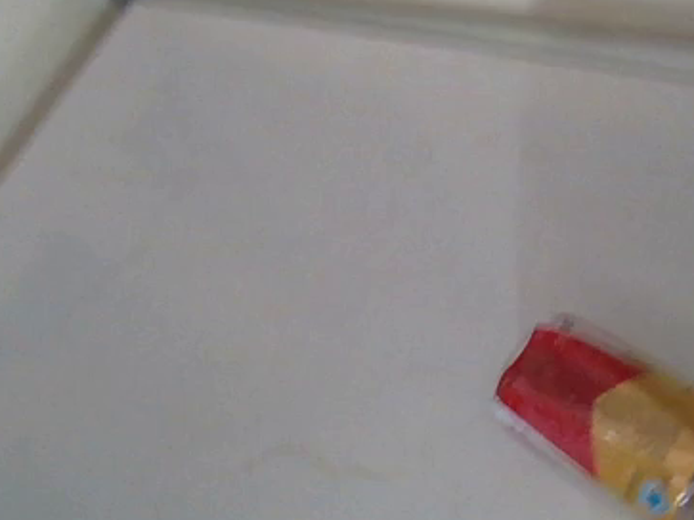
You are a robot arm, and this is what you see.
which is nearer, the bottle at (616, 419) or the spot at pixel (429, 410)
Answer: The bottle at (616, 419).
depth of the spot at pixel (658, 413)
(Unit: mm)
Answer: 289 mm.
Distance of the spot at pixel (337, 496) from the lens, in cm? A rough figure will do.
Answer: 39 cm.
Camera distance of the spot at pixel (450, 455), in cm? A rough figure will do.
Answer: 38 cm.
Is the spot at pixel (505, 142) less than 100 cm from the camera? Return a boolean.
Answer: True
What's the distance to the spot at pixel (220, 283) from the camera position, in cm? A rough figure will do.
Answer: 50 cm.
